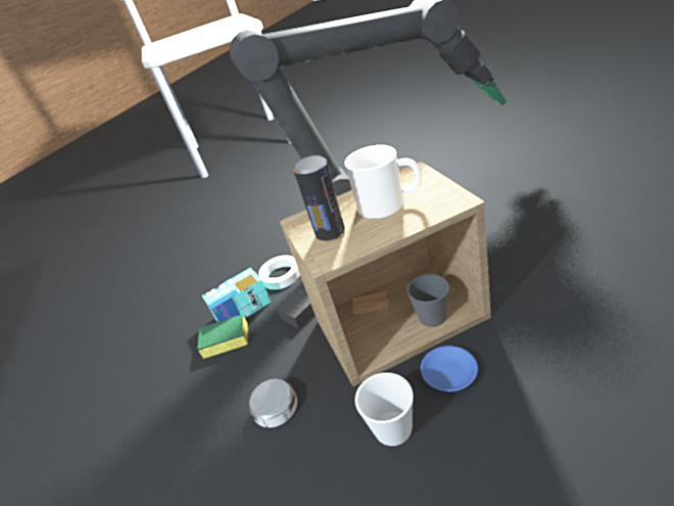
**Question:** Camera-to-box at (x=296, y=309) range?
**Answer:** 0.99 metres.

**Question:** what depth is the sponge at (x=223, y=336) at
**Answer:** The depth is 0.98 metres.

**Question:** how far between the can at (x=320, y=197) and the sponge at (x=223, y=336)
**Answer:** I get 0.45 metres.

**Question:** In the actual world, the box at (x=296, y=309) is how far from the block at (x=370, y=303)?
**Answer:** Just about 0.16 metres.

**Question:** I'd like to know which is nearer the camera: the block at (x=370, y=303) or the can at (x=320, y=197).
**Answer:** The can is closer to the camera.

